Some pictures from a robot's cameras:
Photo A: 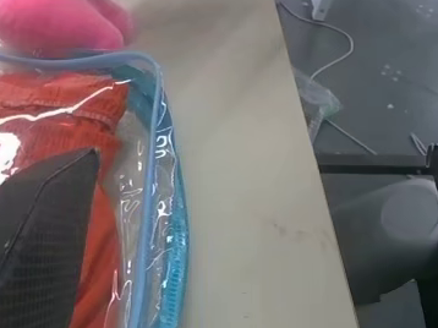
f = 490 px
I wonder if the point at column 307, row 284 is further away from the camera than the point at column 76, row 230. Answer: Yes
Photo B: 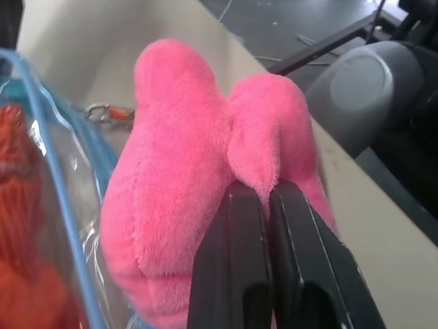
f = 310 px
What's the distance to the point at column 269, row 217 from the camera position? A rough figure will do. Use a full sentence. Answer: The distance between the lens and the point at column 269, row 217 is 8cm.
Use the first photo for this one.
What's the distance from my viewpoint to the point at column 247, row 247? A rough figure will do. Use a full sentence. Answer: The estimated depth of the point at column 247, row 247 from the camera is 26cm.
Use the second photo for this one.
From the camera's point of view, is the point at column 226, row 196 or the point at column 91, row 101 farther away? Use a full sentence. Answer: Of the point at column 91, row 101 and the point at column 226, row 196, the camera is farther from the point at column 91, row 101.
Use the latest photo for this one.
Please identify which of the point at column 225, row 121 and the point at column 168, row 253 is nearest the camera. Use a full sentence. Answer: Checking the point at column 225, row 121 against the point at column 168, row 253, the one with less depth is the point at column 168, row 253.
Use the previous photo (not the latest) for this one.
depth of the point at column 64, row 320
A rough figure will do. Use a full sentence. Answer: Measured from the camera, the point at column 64, row 320 is 8cm away.
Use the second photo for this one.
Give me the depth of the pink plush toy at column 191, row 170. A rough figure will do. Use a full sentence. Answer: The pink plush toy at column 191, row 170 lies at roughly 9cm from the camera.
